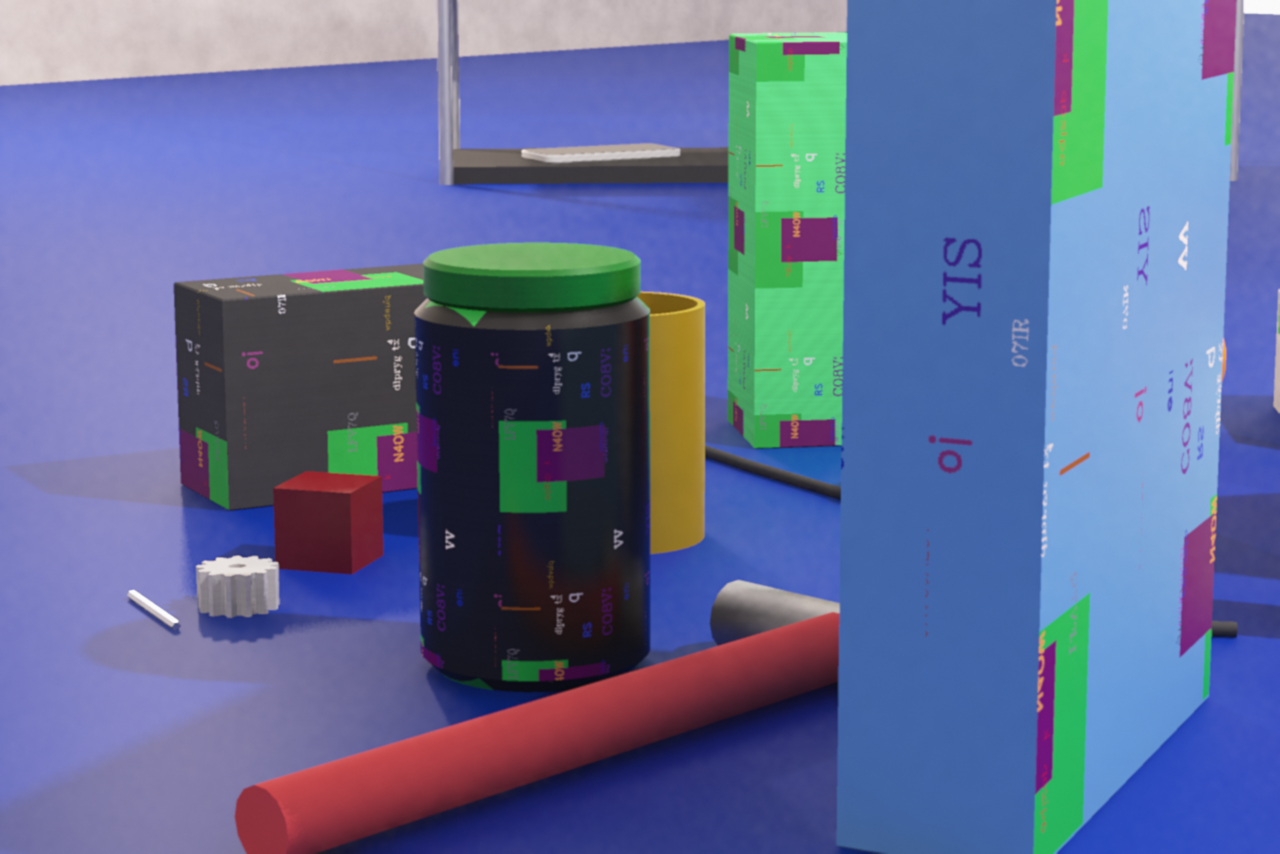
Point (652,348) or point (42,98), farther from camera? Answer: Point (42,98)
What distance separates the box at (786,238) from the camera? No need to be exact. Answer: Approx. 1364 mm
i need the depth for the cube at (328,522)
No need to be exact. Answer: Approx. 1131 mm
